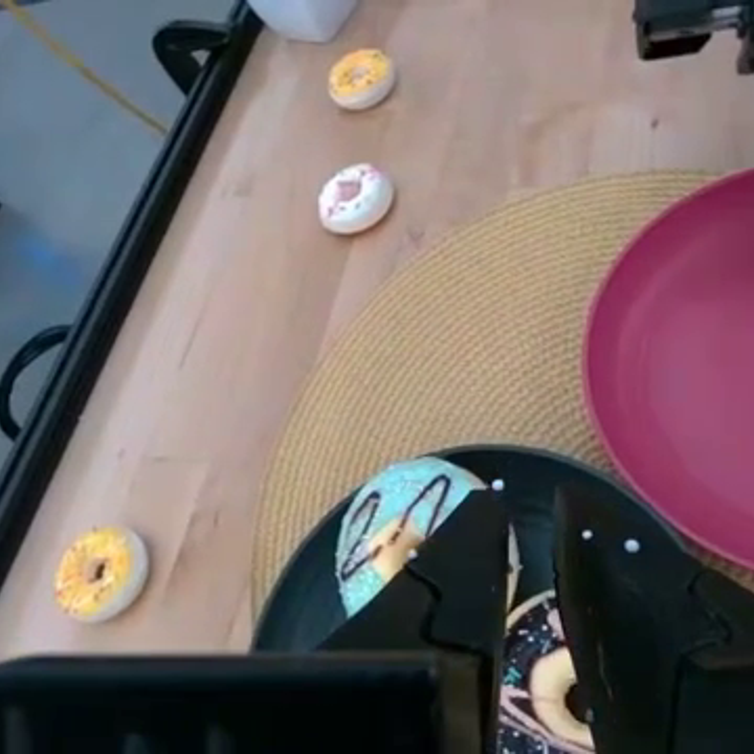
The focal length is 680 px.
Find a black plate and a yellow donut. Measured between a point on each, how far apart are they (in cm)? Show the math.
Black plate: pixel (300, 614), depth ≈ 29.5 cm
Yellow donut: pixel (105, 558), depth ≈ 34.8 cm
Gap in the image plane ≈ 11.4 cm
Depth gap = 34.8 − 29.5 = 5.3 cm
Distance = √(gap in the image plane² + depth gap²) = √(11.4² + 5.3²) = 12.6 cm
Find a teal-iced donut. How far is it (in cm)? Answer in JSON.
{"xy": [413, 495], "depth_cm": 27.2}
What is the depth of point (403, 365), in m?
0.364
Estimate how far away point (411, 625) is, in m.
0.062
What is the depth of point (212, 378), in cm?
40.6
